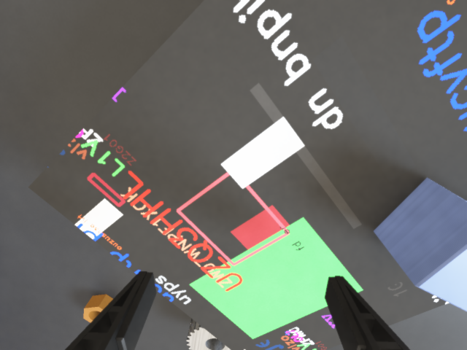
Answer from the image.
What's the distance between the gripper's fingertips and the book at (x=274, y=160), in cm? 4.6 cm
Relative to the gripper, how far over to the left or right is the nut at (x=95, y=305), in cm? Left 9.8 cm
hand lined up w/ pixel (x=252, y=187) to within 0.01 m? No
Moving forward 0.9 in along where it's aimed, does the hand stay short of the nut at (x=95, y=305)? Yes
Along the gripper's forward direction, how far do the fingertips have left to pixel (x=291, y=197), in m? 0.021 m
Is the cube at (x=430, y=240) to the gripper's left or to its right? Right
